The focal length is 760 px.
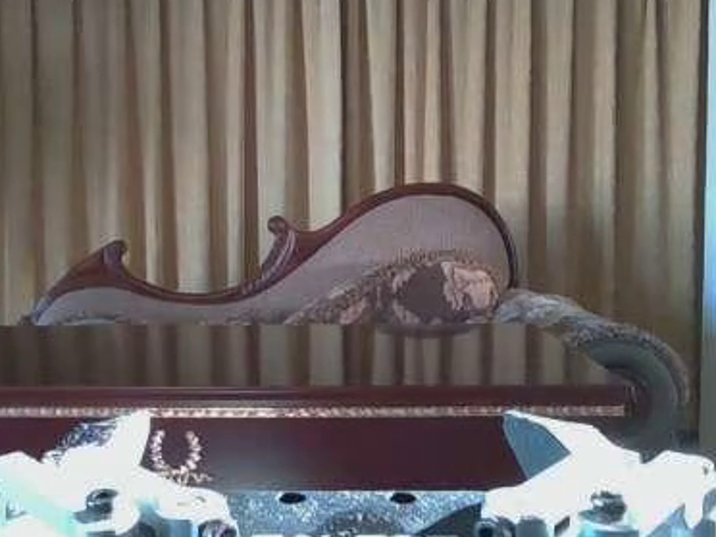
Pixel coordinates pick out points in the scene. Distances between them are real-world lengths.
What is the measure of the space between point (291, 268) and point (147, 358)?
1.495 metres

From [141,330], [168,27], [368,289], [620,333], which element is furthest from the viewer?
[168,27]

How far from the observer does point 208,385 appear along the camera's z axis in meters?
1.003

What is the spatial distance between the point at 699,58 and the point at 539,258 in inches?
41.53

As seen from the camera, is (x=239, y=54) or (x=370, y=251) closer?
(x=370, y=251)

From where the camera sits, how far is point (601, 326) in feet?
6.021

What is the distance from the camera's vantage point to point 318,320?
7.726 ft

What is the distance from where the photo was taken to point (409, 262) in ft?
7.801

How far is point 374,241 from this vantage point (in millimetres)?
2558

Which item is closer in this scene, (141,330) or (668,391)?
(141,330)

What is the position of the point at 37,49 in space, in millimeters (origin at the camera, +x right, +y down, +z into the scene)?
(-1324, -910, 2990)

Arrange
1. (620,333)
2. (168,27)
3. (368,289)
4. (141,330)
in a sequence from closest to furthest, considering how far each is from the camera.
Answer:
1. (141,330)
2. (620,333)
3. (368,289)
4. (168,27)

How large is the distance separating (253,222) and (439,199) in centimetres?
88.2

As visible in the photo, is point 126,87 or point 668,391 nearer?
point 668,391

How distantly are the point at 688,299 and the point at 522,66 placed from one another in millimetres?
1208

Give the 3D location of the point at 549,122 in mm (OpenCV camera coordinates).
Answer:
(789, -610, 3197)

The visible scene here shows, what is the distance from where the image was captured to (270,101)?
3071 mm

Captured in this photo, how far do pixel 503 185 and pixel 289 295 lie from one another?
1147 millimetres

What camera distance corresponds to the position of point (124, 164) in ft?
10.053

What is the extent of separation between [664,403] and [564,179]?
62.21 inches

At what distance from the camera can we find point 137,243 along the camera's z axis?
3098mm

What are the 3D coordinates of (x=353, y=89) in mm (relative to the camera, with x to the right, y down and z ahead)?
(-24, -745, 3126)

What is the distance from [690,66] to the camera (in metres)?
3.223
